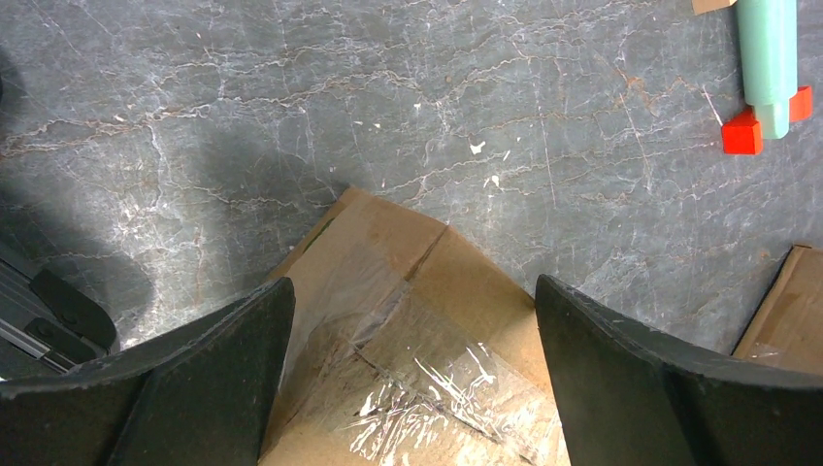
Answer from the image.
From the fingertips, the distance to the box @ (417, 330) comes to 0.02 m.
